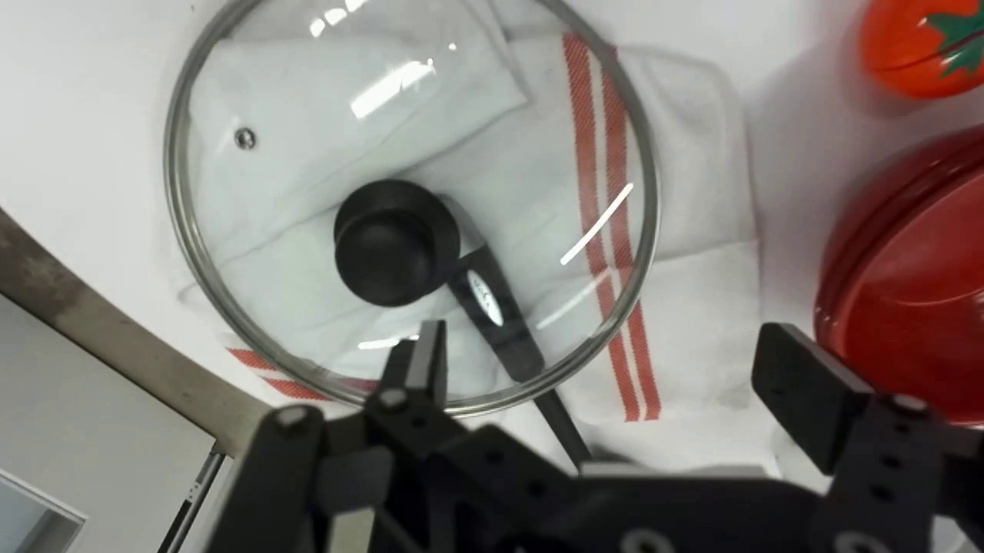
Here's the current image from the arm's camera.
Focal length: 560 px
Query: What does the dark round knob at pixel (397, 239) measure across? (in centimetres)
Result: 5.8 centimeters.
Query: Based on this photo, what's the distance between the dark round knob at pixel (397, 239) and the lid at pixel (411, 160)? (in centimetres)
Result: 4.3 centimeters.
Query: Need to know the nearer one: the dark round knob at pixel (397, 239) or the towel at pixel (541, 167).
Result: The dark round knob.
